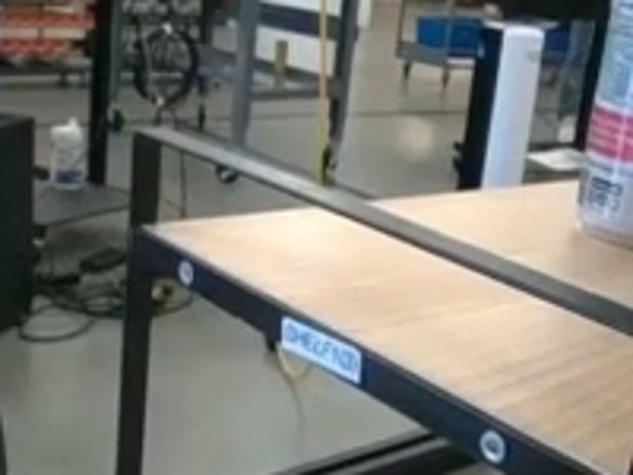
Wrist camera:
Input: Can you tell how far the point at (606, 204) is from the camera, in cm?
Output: 40 centimeters
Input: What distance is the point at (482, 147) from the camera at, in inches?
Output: 111 inches
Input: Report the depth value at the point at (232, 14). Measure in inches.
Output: 193 inches
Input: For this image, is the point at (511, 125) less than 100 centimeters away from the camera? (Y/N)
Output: N
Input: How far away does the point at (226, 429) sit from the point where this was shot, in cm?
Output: 231 centimeters
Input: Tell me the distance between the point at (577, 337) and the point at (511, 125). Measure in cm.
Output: 248 centimeters
